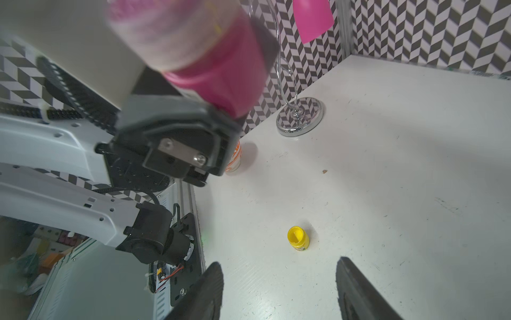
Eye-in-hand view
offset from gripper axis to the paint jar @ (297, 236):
right by 4.4 centimetres, then down by 15.1 centimetres
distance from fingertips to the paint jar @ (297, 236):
23.0 centimetres
